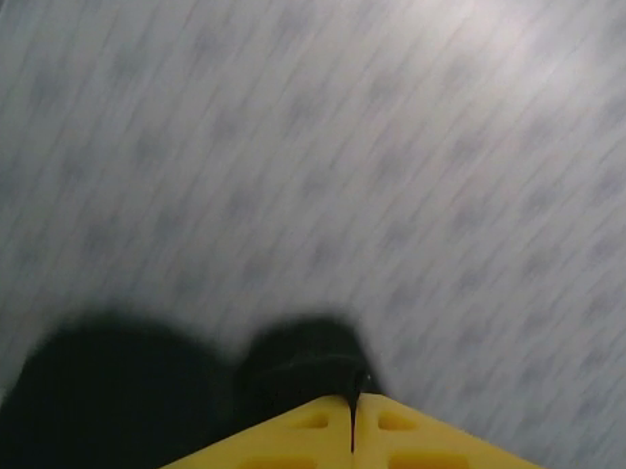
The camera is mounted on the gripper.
Prompt: Please tell me the depth of the spot at (x=365, y=130) as seen from the camera.
Response: ~57.1 cm

Prompt: Give me the range from the camera to the spot at (x=182, y=105).
Response: ~56.0 cm

Prompt: Which one is closer to the lens, the spot at (x=423, y=39) or the spot at (x=241, y=208), in this image?
Response: the spot at (x=423, y=39)

Prompt: Tell me the distance between the camera and the spot at (x=462, y=254).
Response: ~63.7 cm

Prompt: how far away is the spot at (x=267, y=50) from the camera in this shot
Response: ~53.6 cm

Prompt: Estimate depth: the spot at (x=567, y=427).
Response: ~76.4 cm

Prompt: distance between the spot at (x=267, y=50) and the spot at (x=241, y=208)?
Response: ~17.6 cm

